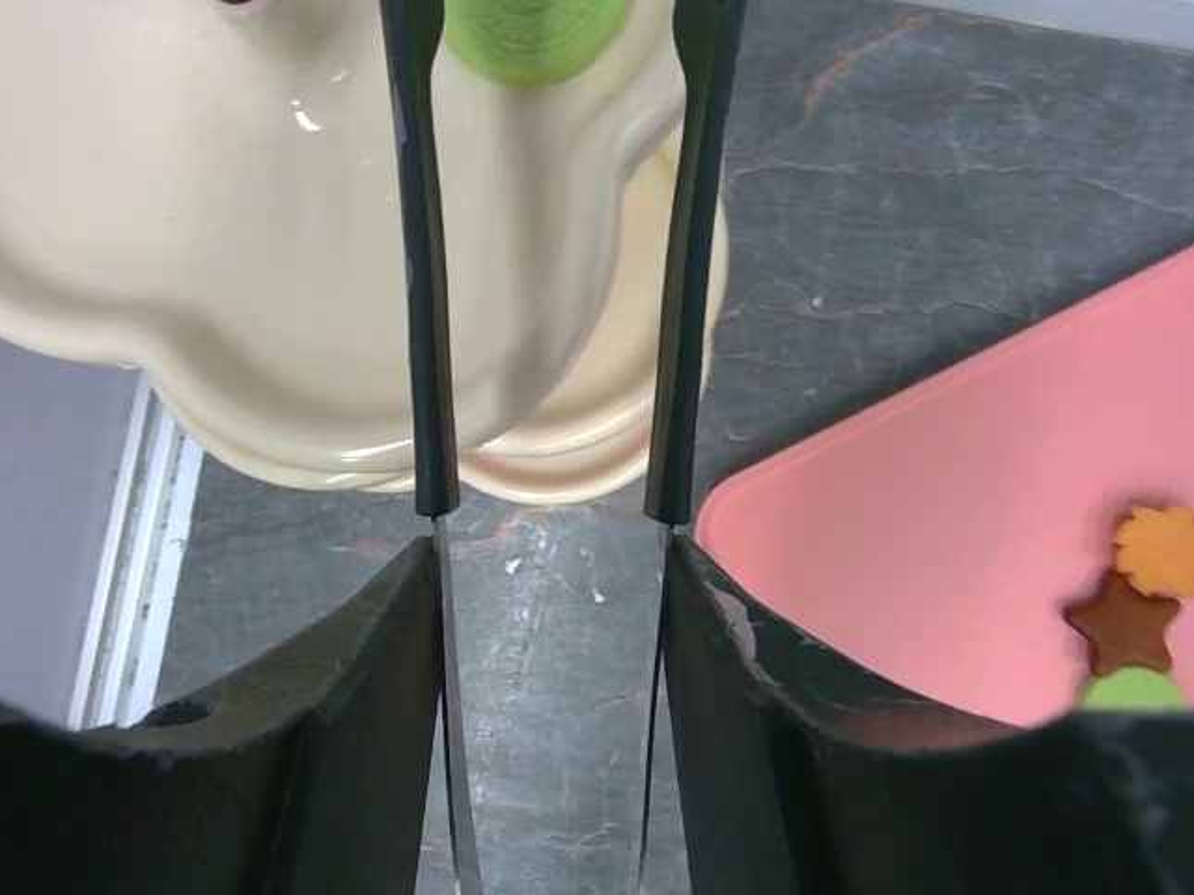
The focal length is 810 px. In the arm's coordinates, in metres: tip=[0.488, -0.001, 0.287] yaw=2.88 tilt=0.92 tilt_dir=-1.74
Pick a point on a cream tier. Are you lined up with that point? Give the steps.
Cream tier: at (133, 207)
Where the gripper would land if lowered straight down: (625, 499)
Gap right in the image ≈ -0.104 m
Gap up in the image ≈ 0.078 m
Image right, in the arm's axes = (cos(yaw), sin(yaw)) = (cos(2.88), sin(2.88)) = (-0.966, 0.259)
Image up, in the arm's axes = (-sin(yaw), cos(yaw)) = (-0.259, -0.966)
Move = gap right × image right + gap up × image up = -0.104 × (-0.966, 0.259) + 0.078 × (-0.259, -0.966) = (0.080, -0.102) m
New position = tip + move = (0.488, -0.001) + (0.080, -0.102) = (0.568, -0.103) m
Distance to move = √(0.080² + (-0.102)²) = 0.130 m
Lined up (within 0.02 m)? 0.130 ≥ 0.02, so no
